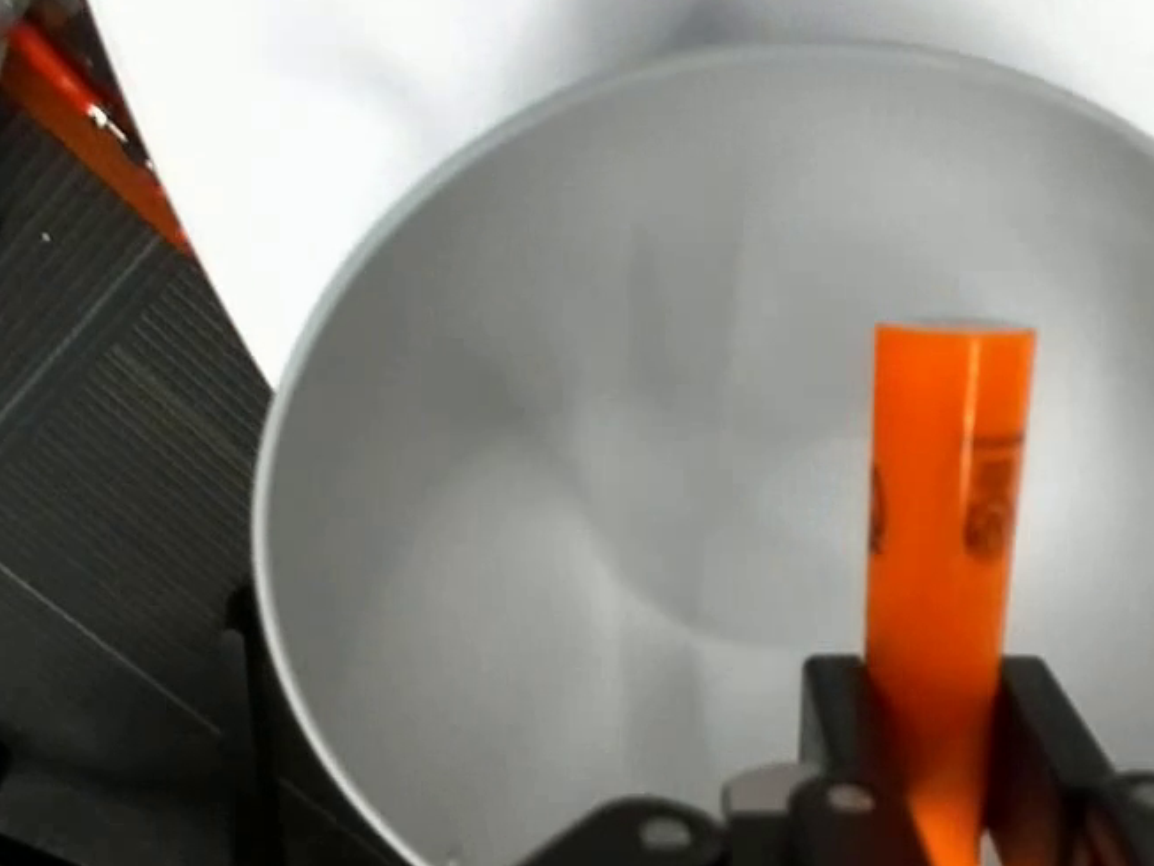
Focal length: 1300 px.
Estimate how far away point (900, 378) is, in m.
0.151
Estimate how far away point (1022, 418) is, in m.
0.153
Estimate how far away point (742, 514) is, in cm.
26.8
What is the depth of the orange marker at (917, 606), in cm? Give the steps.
Actual size ~ 1.6 cm
Opposite edges: (867, 601), (1004, 615)
Size in the image = sqrt((1004 - 867)**2 + (615 - 601)**2) = 138 px
Depth = focal length * actual size / size in the image = 1300 * 1.6 / 138 = 15.1 cm
